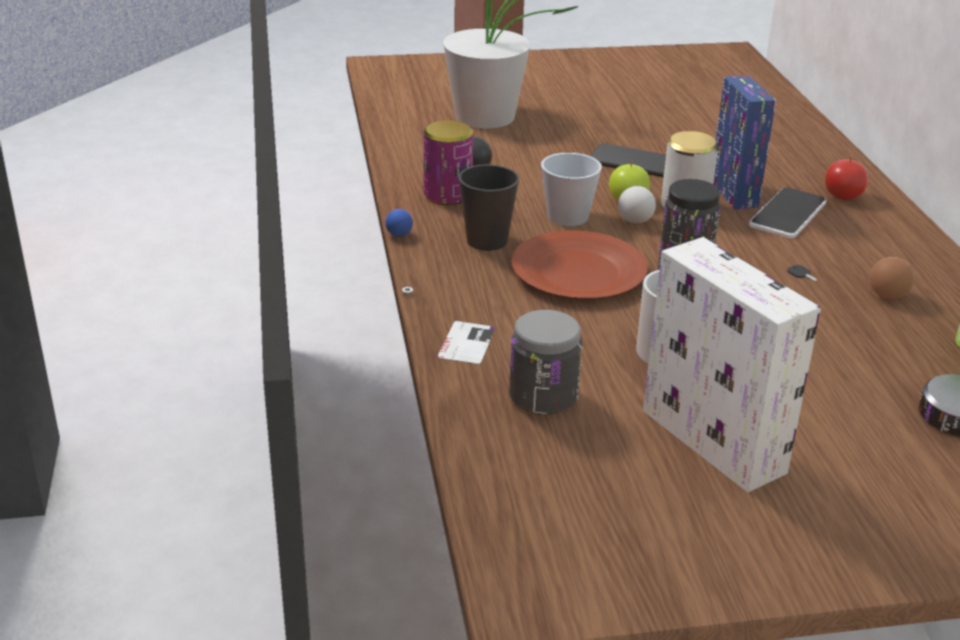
Please tell me the depth of the ball at x=891, y=278 as seen from the camera. No need to be exact. Tell me briefly. -> Approximately 5 ft.
Please tell me the depth of the box at x=729, y=361 as seen from the camera. No need to be exact. Tell me briefly. -> Approximately 4 ft.
Please tell me the depth of the can at x=446, y=160 as seen from the camera. No need to be exact. Tell me briefly. -> Approximately 6 ft.
Please tell me the depth of the plate at x=579, y=264 as seen from the camera. No need to be exact. Tell me briefly. -> Approximately 6 ft.
Please tell me the depth of the point at x=26, y=186 as seen from the camera. No need to be exact. Tell me briefly. -> Approximately 11 ft.
Please tell me the depth of the point at x=550, y=149 as seen from the camera. No need to be exact. Tell me briefly. -> Approximately 7 ft.
Which has more distance from the camera: the point at x=457, y=115 or the point at x=700, y=368? Answer in a sentence. -> I think the point at x=457, y=115.
what is distance between the can at x=446, y=160 and the point at x=550, y=149
No need to be exact. Answer in a sentence. -> My estimate is 1 ft.
